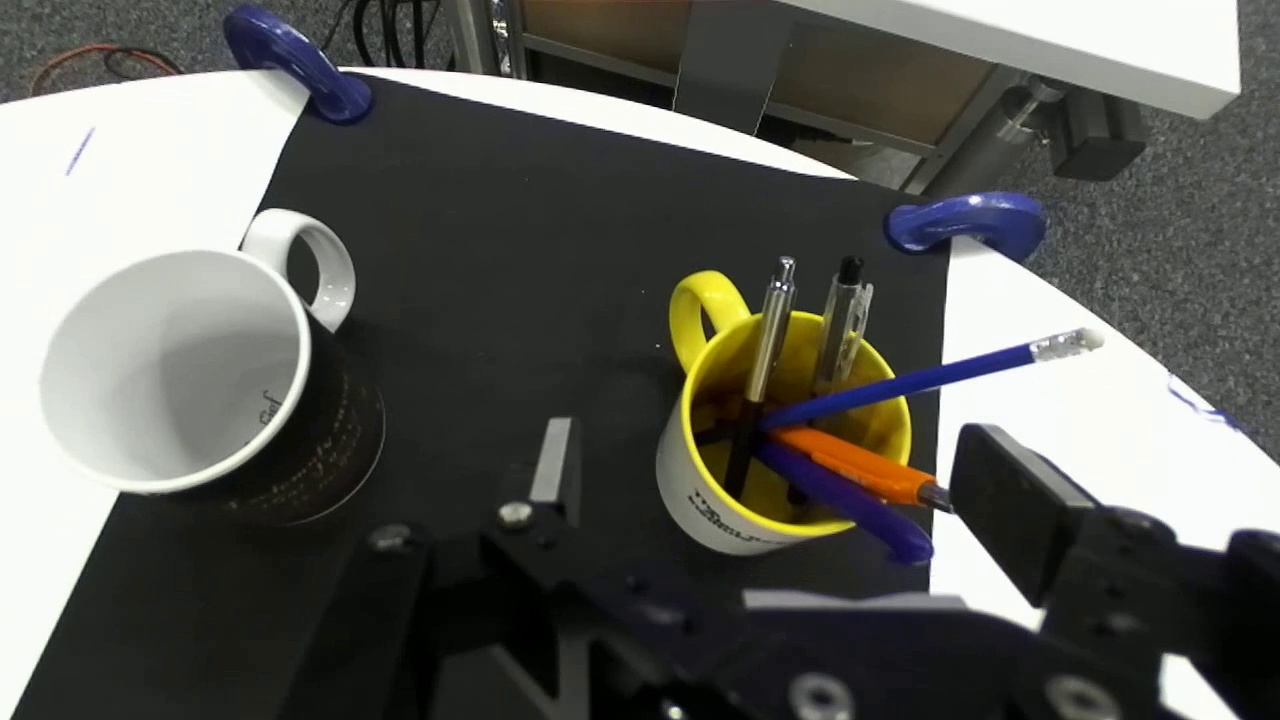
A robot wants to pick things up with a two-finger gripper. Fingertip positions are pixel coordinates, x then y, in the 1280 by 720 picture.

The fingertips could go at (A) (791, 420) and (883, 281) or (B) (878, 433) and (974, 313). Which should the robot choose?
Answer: A

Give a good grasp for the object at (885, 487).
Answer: [[792, 390], [882, 292]]

